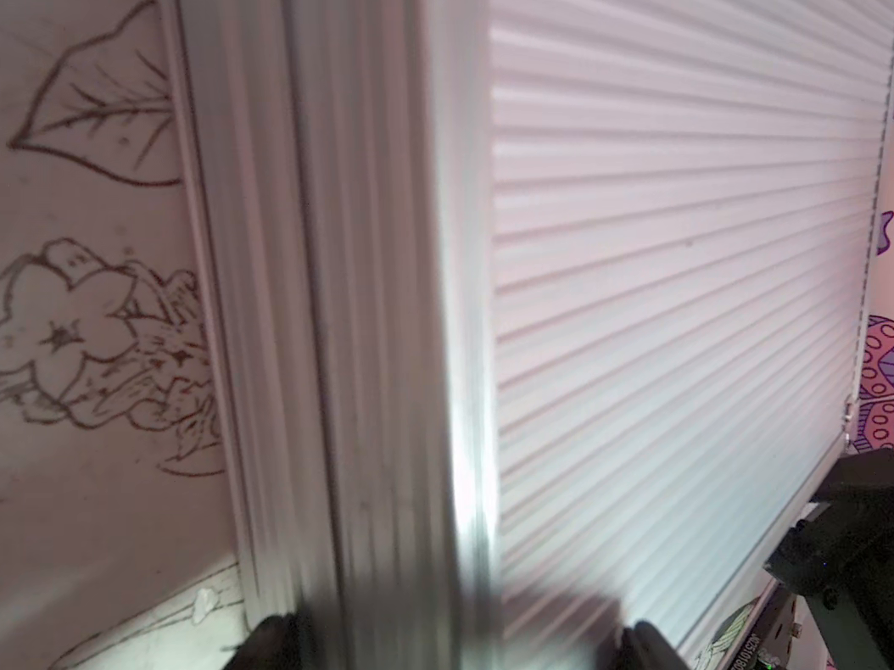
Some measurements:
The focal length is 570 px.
Looking at the image, how far left or right of the fingertips is the silver ribbed poker set case near x=535, y=54? Give it in centimeters. -> 0.7 cm to the right or so.
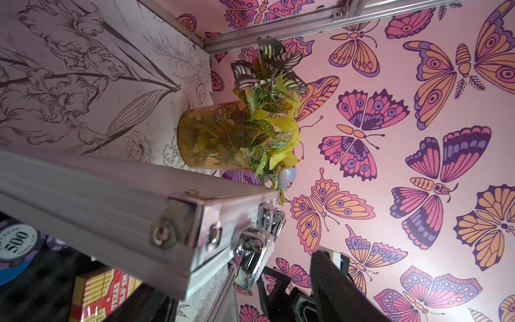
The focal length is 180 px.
Looking at the image, how far left or right of the fingertips is the vase near x=212, y=133? Give it in centimeters. -> 7.8 cm to the left or so.
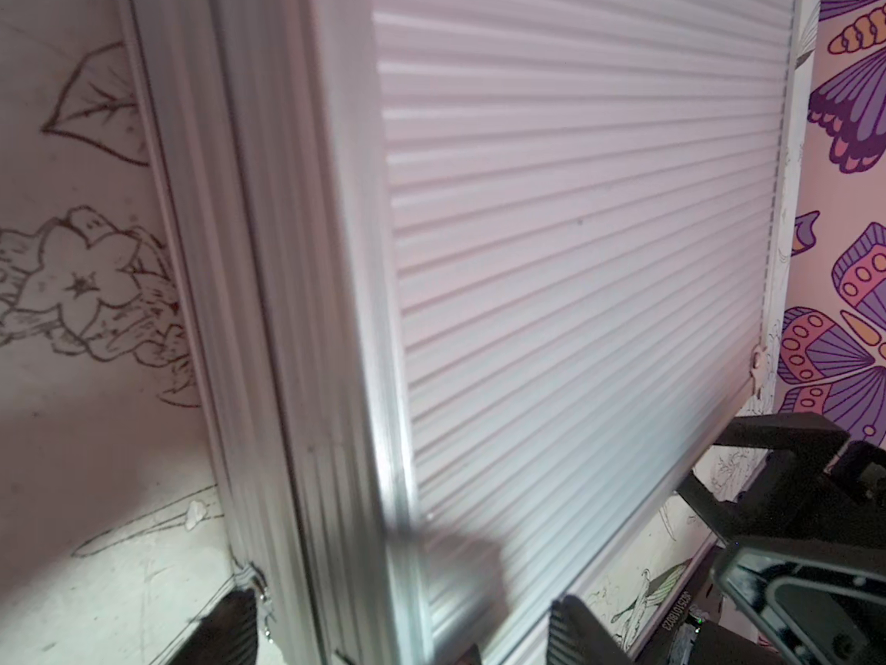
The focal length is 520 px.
Looking at the image, how far left or right of the fingertips is the silver ribbed poker set case near x=459, y=81? Give it in centimeters. -> 0.6 cm to the right or so.
